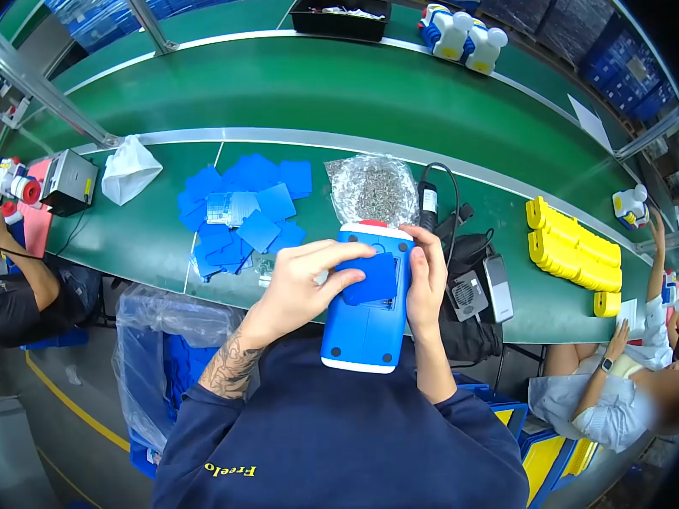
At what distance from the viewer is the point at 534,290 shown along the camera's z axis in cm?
47.9

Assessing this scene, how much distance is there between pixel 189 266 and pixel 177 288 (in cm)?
5.3

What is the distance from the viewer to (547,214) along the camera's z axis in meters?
0.457

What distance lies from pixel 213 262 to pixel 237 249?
2.16 inches

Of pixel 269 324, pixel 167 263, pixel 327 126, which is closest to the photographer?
pixel 269 324

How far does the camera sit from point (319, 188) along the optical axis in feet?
1.624

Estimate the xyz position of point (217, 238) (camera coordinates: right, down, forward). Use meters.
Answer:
(-0.228, -0.031, 0.456)

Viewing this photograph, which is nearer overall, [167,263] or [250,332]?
[250,332]

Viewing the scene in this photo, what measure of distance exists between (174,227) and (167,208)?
0.163 ft

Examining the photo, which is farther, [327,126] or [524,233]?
[327,126]

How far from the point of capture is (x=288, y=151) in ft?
1.650

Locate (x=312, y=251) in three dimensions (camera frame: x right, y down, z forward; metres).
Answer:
(-0.024, -0.003, 0.232)

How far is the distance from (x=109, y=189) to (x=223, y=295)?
0.398 metres

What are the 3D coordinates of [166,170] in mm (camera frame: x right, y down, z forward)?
(-395, -201, 489)

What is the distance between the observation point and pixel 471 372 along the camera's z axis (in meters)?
1.070

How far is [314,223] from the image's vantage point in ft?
1.572

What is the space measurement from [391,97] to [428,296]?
641mm

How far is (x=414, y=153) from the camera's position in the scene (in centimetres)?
47.5

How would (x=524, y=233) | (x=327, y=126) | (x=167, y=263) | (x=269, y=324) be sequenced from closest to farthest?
(x=269, y=324), (x=167, y=263), (x=524, y=233), (x=327, y=126)

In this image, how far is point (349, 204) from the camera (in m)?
0.471

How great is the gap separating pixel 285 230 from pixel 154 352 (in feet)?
2.329

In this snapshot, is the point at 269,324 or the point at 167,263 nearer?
the point at 269,324

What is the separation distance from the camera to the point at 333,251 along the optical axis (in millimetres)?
234
